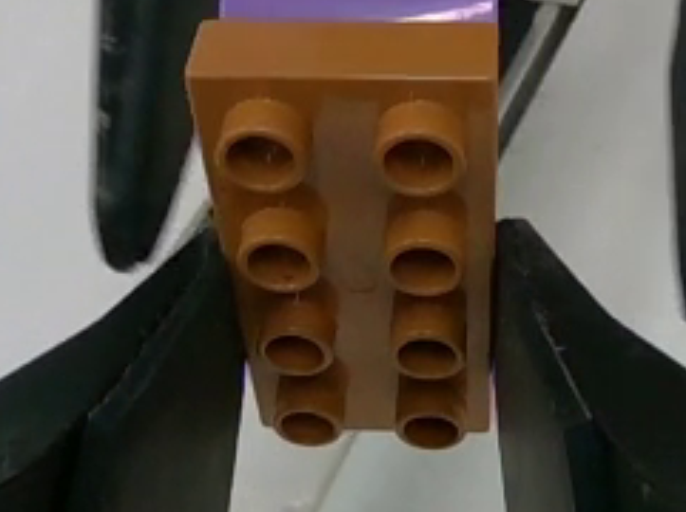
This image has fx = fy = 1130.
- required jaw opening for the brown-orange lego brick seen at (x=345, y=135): 3.1 cm
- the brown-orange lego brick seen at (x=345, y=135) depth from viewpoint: 11.9 cm
